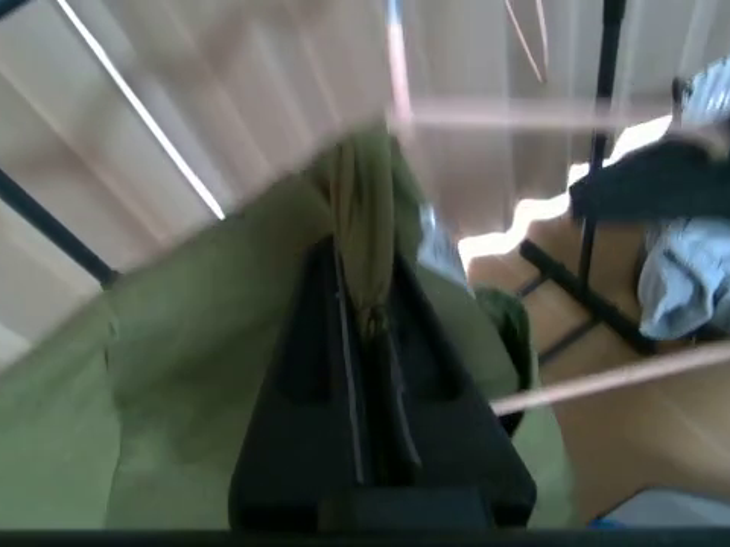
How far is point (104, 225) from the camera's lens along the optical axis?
0.80 metres

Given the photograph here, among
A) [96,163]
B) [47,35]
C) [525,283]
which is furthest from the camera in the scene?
[525,283]

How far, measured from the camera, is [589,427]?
116.6cm

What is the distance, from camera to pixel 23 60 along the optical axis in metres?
0.59

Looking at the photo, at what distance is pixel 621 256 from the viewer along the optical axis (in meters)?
1.36

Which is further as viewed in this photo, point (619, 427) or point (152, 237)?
point (619, 427)

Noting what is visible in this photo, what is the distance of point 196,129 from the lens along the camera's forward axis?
75.9cm

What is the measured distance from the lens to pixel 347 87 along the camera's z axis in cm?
88.1

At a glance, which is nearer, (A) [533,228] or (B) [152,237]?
(B) [152,237]

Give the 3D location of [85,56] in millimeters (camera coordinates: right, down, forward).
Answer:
(-360, -280, 609)

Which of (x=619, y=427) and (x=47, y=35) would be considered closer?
(x=47, y=35)

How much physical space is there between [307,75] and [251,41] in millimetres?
122

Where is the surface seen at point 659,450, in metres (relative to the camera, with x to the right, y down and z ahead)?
(0.608, 0.370, 1.114)

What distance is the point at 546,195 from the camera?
1.44 m

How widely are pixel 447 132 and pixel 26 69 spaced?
77.1cm

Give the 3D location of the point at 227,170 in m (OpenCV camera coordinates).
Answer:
(-0.239, -0.177, 0.843)

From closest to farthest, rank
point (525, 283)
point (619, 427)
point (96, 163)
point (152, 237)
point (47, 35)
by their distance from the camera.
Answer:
point (47, 35), point (96, 163), point (152, 237), point (619, 427), point (525, 283)

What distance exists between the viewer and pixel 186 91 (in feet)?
2.34

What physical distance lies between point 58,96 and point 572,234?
1.26 metres

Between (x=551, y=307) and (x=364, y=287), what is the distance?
1323mm

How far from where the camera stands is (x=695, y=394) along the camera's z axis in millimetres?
1153

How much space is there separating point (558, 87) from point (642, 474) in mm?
845

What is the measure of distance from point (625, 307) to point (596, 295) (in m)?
0.07
